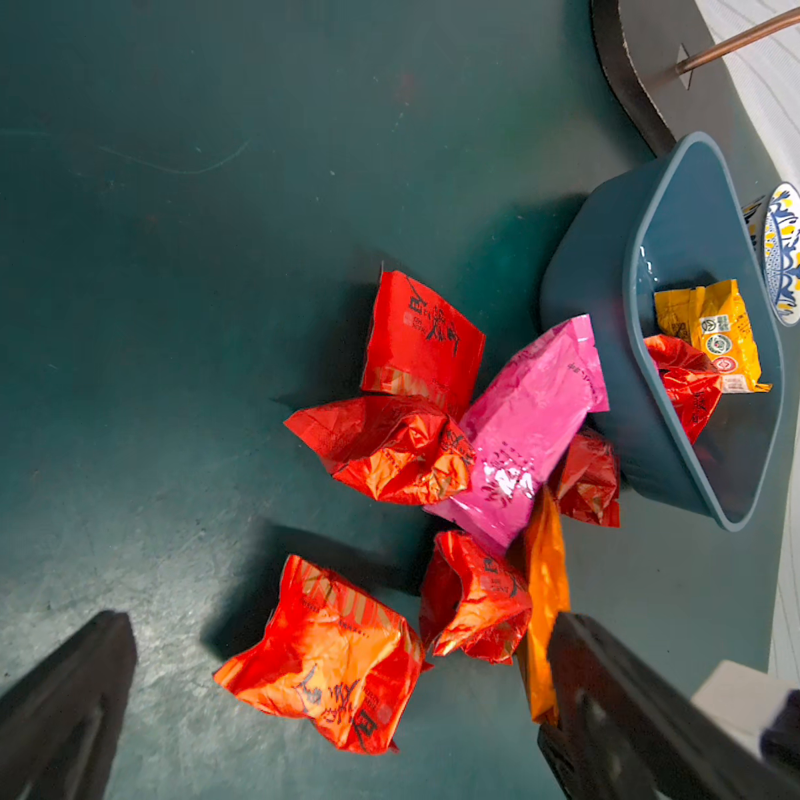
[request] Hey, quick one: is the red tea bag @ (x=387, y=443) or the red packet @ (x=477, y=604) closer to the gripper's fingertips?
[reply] the red tea bag
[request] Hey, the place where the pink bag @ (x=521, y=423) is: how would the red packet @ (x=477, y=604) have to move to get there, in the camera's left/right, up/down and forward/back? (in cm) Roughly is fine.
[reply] 3 centimeters right, then 8 centimeters up, then 2 centimeters forward
